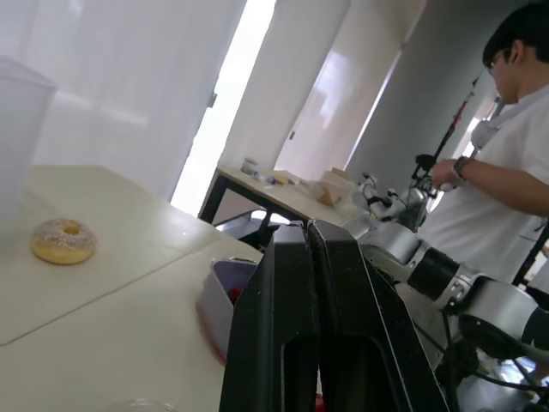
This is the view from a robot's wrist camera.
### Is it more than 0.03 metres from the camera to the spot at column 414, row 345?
Yes.

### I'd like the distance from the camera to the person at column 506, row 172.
83.6 centimetres.

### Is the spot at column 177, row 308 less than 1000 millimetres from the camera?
Yes.

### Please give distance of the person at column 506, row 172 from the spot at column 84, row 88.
108.1 centimetres.

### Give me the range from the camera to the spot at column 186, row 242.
66.6 centimetres.

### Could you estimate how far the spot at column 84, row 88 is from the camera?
84.1 centimetres.

